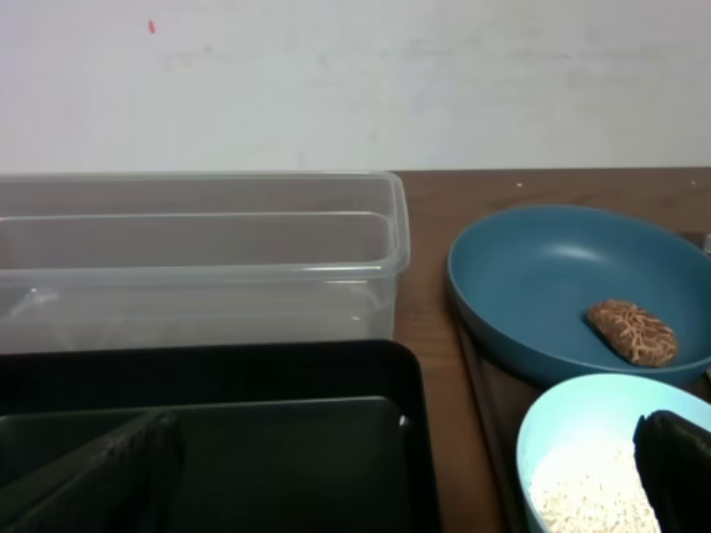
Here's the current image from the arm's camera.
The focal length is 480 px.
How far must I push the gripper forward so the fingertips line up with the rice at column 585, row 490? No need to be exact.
approx. 4 in
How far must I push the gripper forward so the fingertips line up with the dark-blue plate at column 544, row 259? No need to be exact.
approx. 12 in
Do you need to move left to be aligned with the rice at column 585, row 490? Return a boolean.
false
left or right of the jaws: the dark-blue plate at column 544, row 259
right
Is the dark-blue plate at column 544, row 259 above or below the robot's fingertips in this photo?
above
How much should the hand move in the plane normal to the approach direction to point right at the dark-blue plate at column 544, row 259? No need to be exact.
right 4 in and down 4 in
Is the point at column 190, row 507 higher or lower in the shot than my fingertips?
lower
